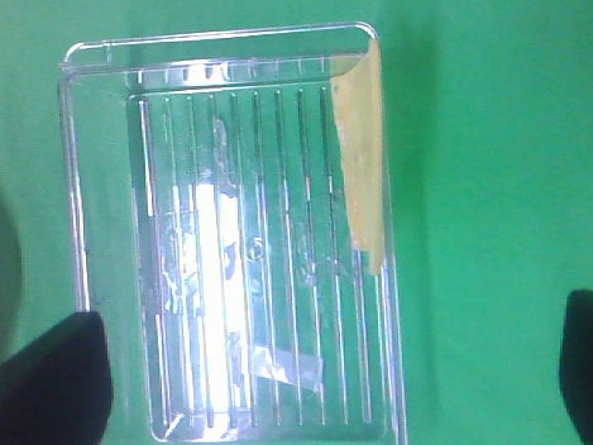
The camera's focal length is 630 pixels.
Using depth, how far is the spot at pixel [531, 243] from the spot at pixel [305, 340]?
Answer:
12 cm
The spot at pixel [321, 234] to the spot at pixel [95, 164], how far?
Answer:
12 cm
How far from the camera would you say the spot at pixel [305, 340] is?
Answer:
31 cm
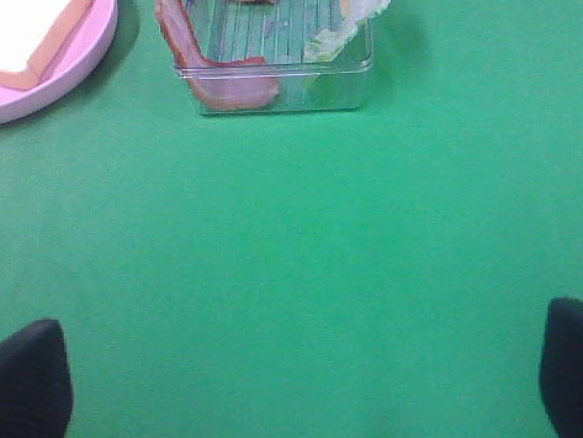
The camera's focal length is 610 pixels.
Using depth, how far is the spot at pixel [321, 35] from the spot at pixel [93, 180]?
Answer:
20 cm
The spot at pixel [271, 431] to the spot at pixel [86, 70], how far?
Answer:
29 cm
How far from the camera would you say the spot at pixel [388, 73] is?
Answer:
45 cm
